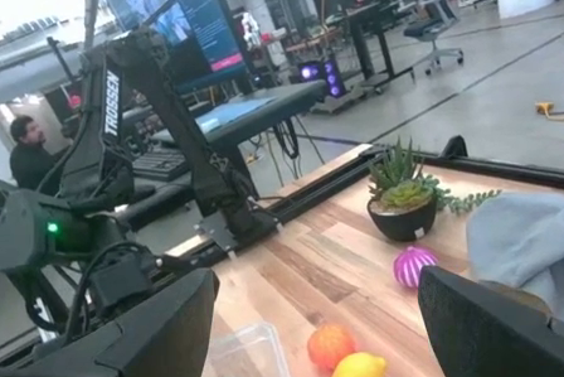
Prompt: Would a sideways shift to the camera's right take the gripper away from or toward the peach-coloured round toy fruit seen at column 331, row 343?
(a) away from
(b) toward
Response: (b)

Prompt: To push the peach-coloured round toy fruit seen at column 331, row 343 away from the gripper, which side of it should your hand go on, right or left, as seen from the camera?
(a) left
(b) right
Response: (a)

